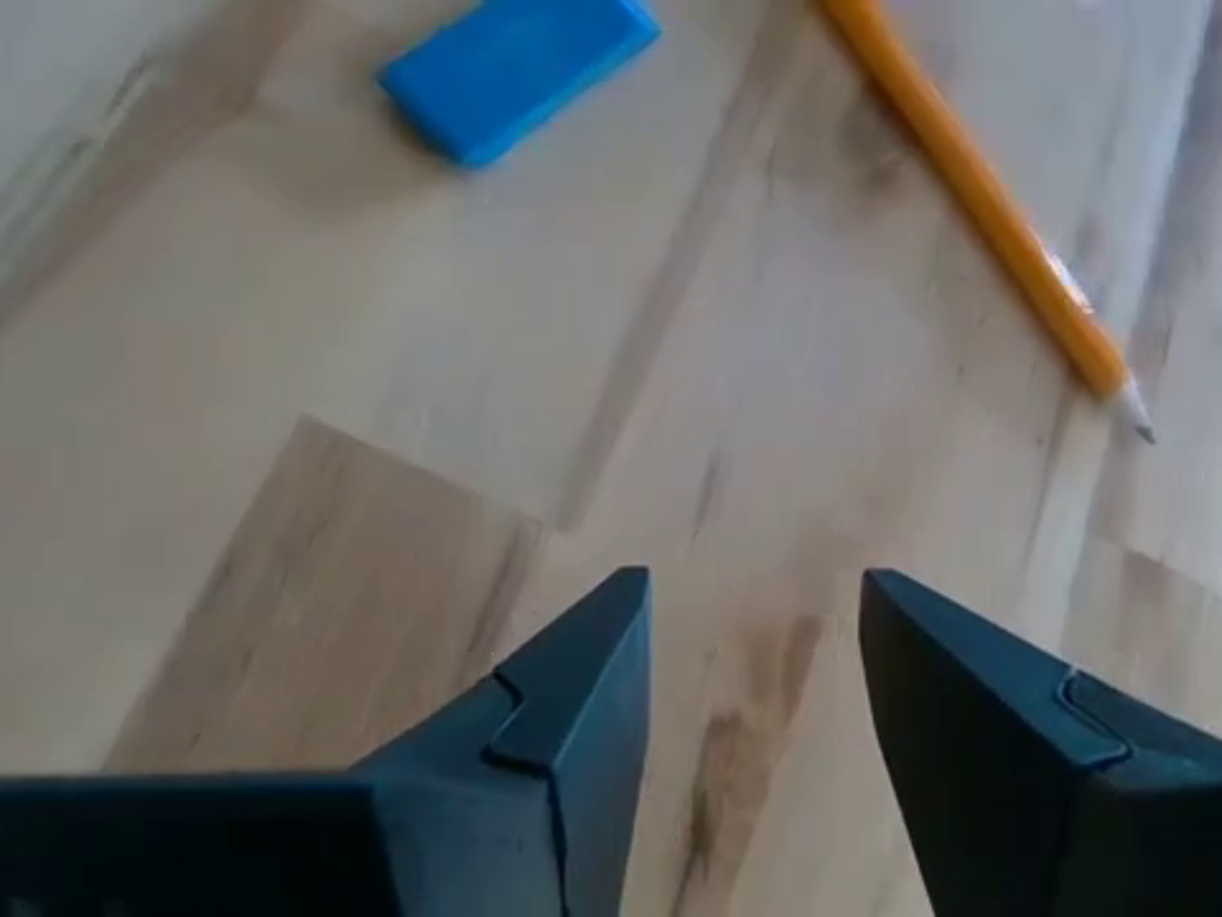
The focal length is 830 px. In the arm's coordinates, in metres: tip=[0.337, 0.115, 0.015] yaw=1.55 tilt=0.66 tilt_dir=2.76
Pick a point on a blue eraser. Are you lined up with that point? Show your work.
Blue eraser: pixel (502, 67)
Spot straight below the gripper: (726, 609)
Offset right in the image ≈ -0.039 m
Offset up in the image ≈ 0.084 m
Image right, in the arm's axes = (cos(yaw), sin(yaw)) = (cos(1.55), sin(1.55)) = (0.021, 1.000)
Image up, in the arm's axes = (-sin(yaw), cos(yaw)) = (-1.000, 0.021)
Move = offset right · image right + offset up · image up = -0.039 · (0.021, 1.000) + 0.084 · (-1.000, 0.021) = (-0.085, -0.037) m
Goal = tip + move = (0.337, 0.115) + (-0.085, -0.037) = (0.252, 0.078) m
Distance to move = √((-0.085)² + (-0.037)²) = 0.093 m
Lined up (within 0.02 m)? 0.093 ≥ 0.02, so no
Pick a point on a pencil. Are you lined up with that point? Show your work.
Pencil: pixel (1057, 296)
Spot straight below the gripper: (726, 609)
Offset right in the image ≈ 0.067 m
Offset up in the image ≈ 0.059 m
Image right, in the arm's axes = (cos(yaw), sin(yaw)) = (cos(1.55), sin(1.55)) = (0.021, 1.000)
Image up, in the arm's axes = (-sin(yaw), cos(yaw)) = (-1.000, 0.021)
Move = offset right · image right + offset up · image up = 0.067 · (0.021, 1.000) + 0.059 · (-1.000, 0.021) = (-0.058, 0.068) m
Goal = tip + move = (0.337, 0.115) + (-0.058, 0.068) = (0.279, 0.183) m
Distance to move = √((-0.058)² + 0.068²) = 0.089 m
Lined up (within 0.02 m)? 0.089 ≥ 0.02, so no
